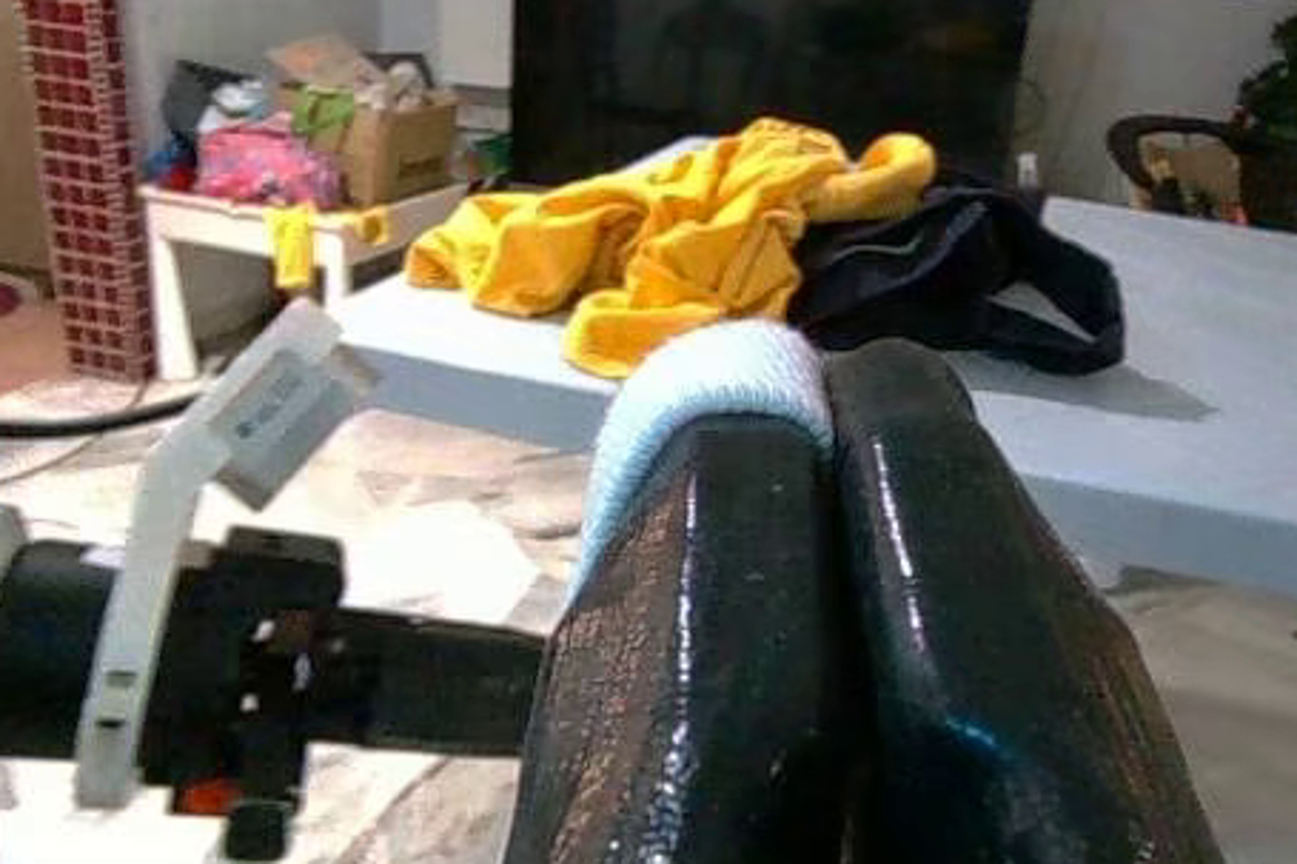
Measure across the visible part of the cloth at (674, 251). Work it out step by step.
Physical size ≈ 32.9 cm
Edge pixels: (476, 304), (928, 185)
Size in the image = √((928 − 476)² + (304 − 185)²) = 467 px
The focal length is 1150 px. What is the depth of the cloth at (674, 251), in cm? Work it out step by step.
Distance = focal length × physical size / size in the image = 1150 × 32.9 / 467 = 81.0 cm
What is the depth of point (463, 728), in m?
0.294
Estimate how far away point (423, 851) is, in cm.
120.9
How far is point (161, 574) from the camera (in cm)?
25.6
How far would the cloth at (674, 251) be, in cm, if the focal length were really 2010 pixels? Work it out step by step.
Distance = focal length × physical size / size in the image = 2010 × 32.9 / 467 = 141.6 cm
